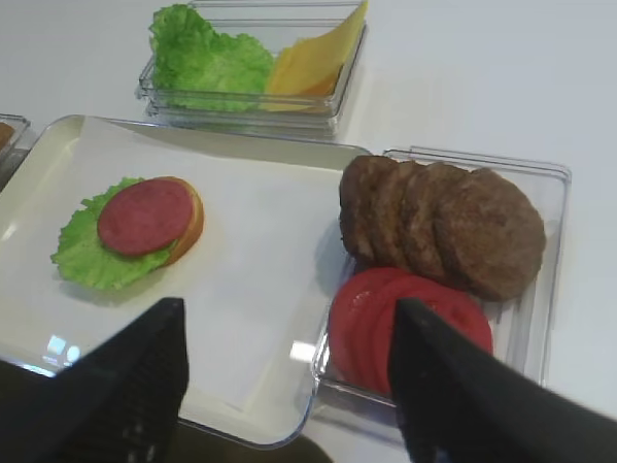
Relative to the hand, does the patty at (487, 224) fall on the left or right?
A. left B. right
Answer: B. right
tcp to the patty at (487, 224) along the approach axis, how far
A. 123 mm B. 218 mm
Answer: B. 218 mm
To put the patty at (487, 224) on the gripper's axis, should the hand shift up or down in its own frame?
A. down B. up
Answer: A. down
